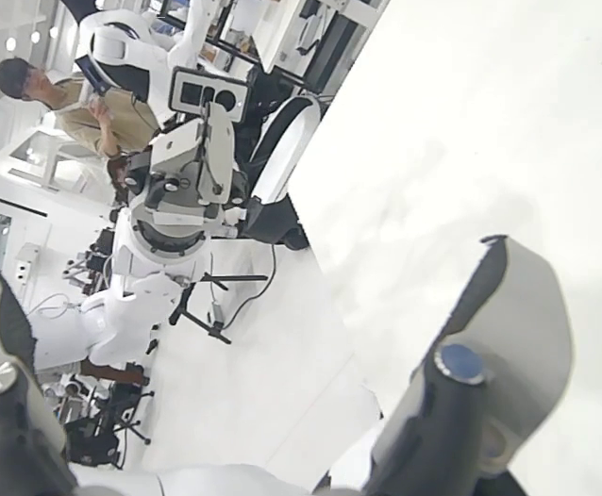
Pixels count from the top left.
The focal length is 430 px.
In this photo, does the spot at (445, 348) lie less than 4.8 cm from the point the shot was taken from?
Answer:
no
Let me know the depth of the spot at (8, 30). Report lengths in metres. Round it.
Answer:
The camera is 4.43 m from the spot at (8, 30).
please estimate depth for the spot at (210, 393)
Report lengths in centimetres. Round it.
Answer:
I'd say 252 cm.
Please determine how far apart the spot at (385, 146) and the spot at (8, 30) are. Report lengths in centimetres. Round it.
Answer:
approx 578 cm
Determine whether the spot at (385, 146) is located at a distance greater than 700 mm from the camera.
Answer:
no
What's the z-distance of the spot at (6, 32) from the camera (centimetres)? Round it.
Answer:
Somewhere near 441 cm.
